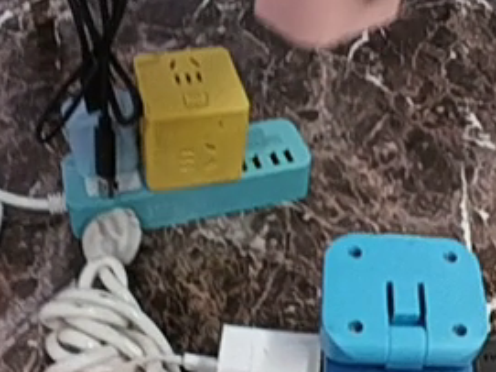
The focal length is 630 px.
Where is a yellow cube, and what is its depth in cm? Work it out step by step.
Pixel: (194, 129)
Opposite edges: (187, 50), (201, 183)
Size in the image = √((201 - 187)² + (183 - 50)²) = 134 px
True size ≈ 8.0 cm
Depth = focal length · true size / size in the image = 630 · 8.0 / 134 = 37.6 cm
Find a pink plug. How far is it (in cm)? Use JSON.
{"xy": [315, 0], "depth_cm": 15.5}
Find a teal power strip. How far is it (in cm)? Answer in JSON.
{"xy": [275, 171], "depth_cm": 39.5}
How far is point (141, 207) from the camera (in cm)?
37.1
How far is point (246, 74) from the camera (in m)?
0.52
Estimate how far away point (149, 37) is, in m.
0.56
